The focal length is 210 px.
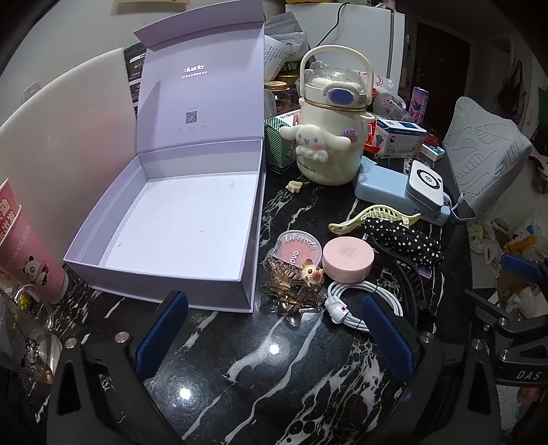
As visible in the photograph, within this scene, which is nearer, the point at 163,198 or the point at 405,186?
the point at 405,186

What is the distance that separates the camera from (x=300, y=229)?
0.805 ft

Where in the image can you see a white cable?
[362, 301]

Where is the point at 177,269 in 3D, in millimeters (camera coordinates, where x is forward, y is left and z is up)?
(209, 104, -41)

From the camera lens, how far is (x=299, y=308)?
7.17 inches

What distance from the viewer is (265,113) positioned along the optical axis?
27.2 cm

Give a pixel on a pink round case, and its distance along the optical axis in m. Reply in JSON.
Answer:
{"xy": [348, 255], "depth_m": 0.189}

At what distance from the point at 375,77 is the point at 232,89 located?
0.640m

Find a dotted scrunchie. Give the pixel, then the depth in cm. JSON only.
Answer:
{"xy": [400, 239], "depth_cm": 18.5}

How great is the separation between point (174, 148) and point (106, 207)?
0.458 feet

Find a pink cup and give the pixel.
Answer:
(24,246)

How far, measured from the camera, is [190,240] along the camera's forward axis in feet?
0.770

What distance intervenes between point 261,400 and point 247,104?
13.68 inches

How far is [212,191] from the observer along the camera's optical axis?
293mm

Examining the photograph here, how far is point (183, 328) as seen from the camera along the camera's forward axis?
169 mm

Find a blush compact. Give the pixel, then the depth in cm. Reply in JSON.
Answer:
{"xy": [299, 246], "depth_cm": 21.6}

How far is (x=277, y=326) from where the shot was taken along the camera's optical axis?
0.565 feet

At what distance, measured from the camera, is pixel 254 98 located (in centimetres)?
26.1

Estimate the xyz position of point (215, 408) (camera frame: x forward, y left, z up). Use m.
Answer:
(0.121, 0.047, -0.144)

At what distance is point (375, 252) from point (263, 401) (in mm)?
190

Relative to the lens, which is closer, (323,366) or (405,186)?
(323,366)

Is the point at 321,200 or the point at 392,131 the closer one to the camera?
the point at 321,200

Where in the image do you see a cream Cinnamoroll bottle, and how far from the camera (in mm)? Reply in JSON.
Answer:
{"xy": [328, 136], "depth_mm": 215}
